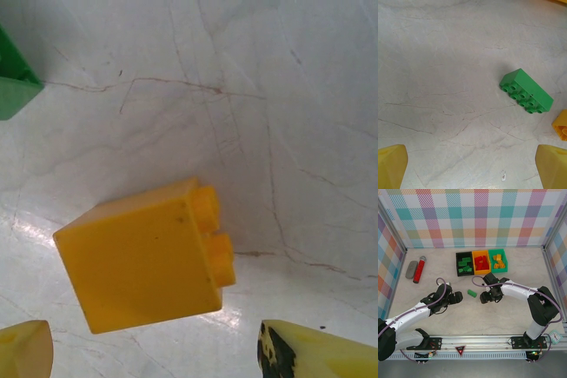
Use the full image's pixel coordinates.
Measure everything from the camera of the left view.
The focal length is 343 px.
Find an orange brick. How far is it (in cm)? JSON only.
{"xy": [144, 256], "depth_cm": 8.8}
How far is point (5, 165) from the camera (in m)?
0.126
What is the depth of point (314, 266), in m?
0.111
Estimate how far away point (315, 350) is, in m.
0.071
